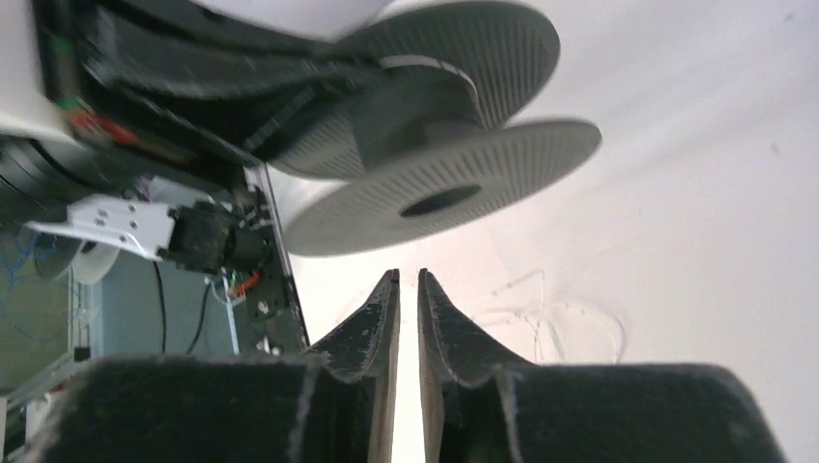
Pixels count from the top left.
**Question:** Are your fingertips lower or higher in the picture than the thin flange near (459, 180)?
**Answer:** Lower.

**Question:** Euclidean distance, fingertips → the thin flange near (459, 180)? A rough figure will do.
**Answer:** 7 cm.

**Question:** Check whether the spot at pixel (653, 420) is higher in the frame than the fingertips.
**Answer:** No.

